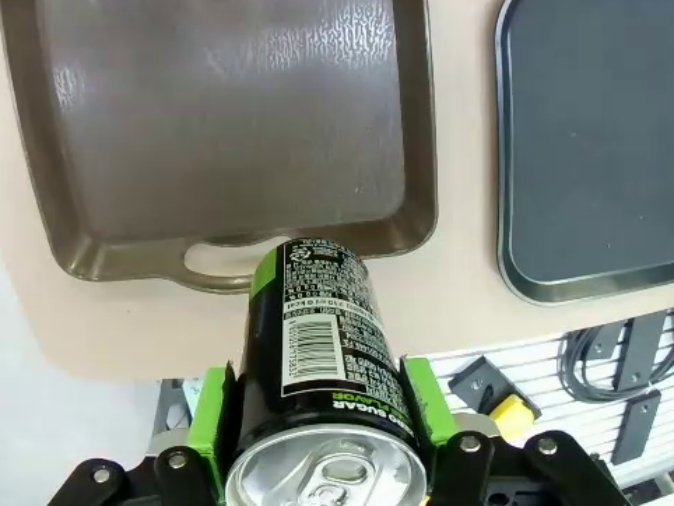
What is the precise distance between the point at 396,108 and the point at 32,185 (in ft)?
0.879

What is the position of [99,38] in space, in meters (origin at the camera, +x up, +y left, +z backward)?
(0.148, 0.163, -0.302)

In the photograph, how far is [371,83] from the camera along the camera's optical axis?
32.7 cm

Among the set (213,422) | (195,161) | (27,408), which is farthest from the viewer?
(27,408)

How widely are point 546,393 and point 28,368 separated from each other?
156.1cm

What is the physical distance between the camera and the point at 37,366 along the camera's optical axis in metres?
1.453

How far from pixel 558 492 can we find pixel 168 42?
32.9 centimetres

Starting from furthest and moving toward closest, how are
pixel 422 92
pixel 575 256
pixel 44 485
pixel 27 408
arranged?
pixel 44 485
pixel 27 408
pixel 575 256
pixel 422 92

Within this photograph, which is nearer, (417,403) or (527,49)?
(417,403)

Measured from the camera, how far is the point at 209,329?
0.412 meters

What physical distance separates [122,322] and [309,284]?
292mm

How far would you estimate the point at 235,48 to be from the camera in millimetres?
312

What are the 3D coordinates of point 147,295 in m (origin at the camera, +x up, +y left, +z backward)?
(-0.036, 0.155, -0.396)

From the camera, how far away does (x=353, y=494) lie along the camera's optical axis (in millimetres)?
123

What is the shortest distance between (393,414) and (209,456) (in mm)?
47

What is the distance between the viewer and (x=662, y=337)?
62.9 cm

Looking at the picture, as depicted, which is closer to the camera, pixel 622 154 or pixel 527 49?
pixel 527 49

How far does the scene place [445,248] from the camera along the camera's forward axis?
386mm

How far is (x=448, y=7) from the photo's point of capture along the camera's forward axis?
0.307 meters

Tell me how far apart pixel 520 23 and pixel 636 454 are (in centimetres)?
77.1

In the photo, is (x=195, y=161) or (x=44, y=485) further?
(x=44, y=485)

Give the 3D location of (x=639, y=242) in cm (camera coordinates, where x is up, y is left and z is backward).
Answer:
(0.7, -26.6, -39.0)

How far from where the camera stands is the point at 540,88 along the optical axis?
0.331 metres
